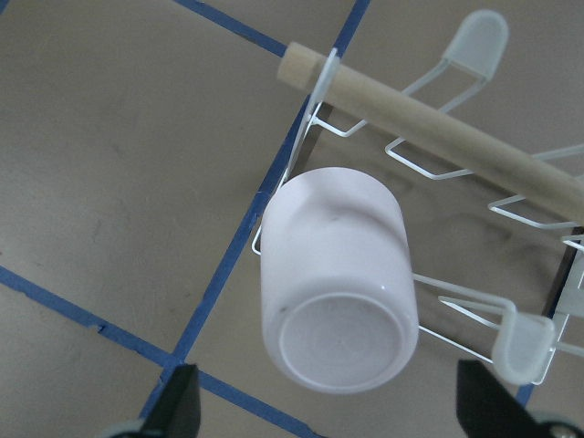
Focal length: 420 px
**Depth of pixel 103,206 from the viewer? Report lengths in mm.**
301 mm

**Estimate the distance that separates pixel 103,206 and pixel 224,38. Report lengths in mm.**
152 mm

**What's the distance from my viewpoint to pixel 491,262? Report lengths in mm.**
313 mm

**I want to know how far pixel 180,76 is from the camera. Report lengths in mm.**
312 mm

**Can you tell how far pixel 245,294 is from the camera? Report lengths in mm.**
302 mm

